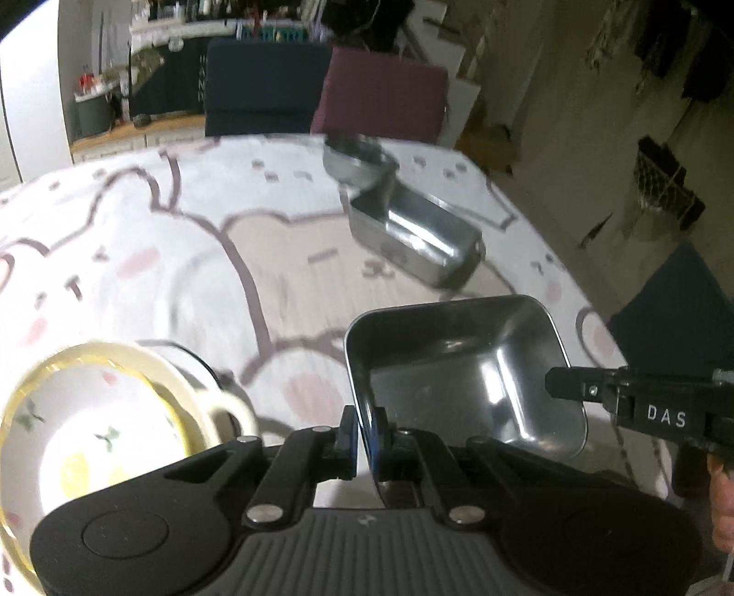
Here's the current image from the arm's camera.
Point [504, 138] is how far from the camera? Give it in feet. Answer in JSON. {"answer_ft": 8.1}
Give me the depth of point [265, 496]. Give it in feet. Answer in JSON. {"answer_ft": 0.2}
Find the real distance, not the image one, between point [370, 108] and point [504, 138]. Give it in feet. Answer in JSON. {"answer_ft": 5.2}
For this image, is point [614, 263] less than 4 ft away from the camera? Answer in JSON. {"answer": false}
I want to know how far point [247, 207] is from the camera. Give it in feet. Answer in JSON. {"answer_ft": 1.2}
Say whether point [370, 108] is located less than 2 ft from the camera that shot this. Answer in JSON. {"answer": false}
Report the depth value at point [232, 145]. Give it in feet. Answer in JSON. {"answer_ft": 1.5}
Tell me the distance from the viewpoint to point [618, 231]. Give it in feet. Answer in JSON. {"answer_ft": 5.9}
